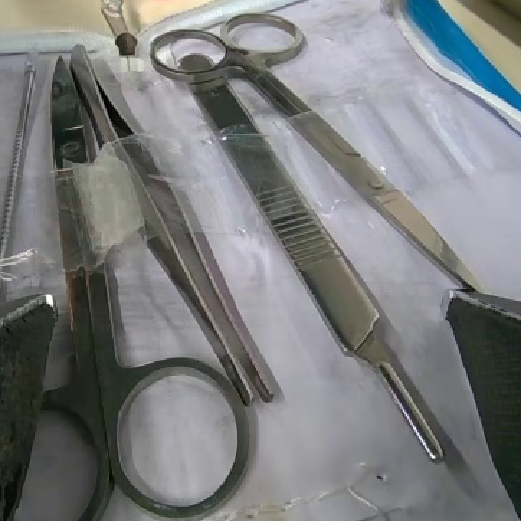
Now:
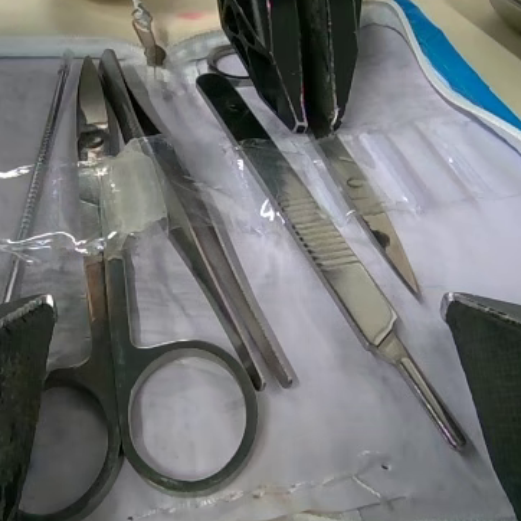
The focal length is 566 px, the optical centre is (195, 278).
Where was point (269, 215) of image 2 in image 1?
[252, 211]
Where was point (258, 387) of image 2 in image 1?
[246, 402]
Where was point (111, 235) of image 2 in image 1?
[91, 248]
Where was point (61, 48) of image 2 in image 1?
[29, 43]
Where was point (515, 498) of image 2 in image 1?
on the gripper
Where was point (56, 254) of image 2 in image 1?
[35, 269]
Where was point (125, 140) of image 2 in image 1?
[100, 144]
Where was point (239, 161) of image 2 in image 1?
[219, 153]
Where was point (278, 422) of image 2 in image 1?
[269, 436]
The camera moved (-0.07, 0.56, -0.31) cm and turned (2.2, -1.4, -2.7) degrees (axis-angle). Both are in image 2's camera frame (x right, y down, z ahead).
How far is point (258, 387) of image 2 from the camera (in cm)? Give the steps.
In image 1: (246, 402)
Lens distortion: small
With the camera's turn undone = (246, 402) rotated by (-2.2, 1.4, 2.7) degrees = (254, 428)
Shift in y = 428 - 387 = 41 px
Pixels from centre = 428 - 278 = 150 px
Depth = (focal length * move down - pixels from centre * move ahead) / shift = (566 * 0.56 - 150 * (-0.31)) / 41 = (316.96 - (-46.5)) / 41 = 363.46 / 41 = 8.9 cm
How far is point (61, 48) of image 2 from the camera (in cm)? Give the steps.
In image 1: (29, 43)
Lens distortion: small
With the camera's turn undone = (29, 43) rotated by (-2.2, 1.4, 2.7) degrees = (57, 62)
Shift in y = 62 - 48 = 14 px
Pixels from centre = 62 - 278 = -216 px
Depth = (focal length * move down - pixels from centre * move ahead) / shift = (566 * 0.56 - (-216) * (-0.31)) / 14 = (316.96 - 66.96) / 14 = 250 / 14 = 17.9 cm
